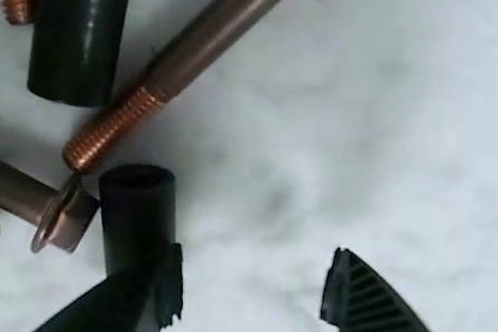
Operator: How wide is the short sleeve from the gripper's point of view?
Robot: 0.7 in
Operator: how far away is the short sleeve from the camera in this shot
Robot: 4.5 in
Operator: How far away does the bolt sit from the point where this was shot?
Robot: 4.0 in
